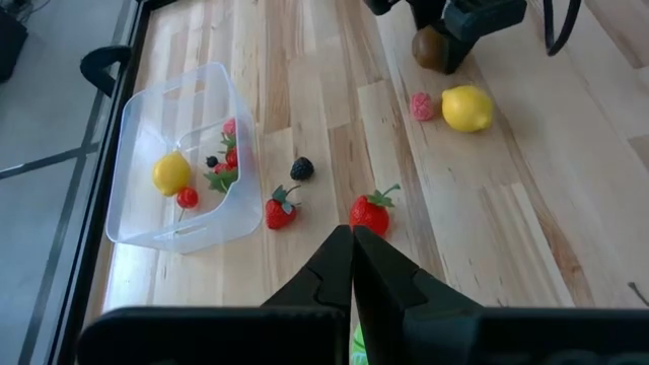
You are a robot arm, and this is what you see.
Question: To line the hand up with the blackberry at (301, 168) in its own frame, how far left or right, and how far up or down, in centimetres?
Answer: 3.8 centimetres to the left, 4.7 centimetres down

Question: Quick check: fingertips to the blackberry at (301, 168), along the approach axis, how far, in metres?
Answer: 0.238 metres

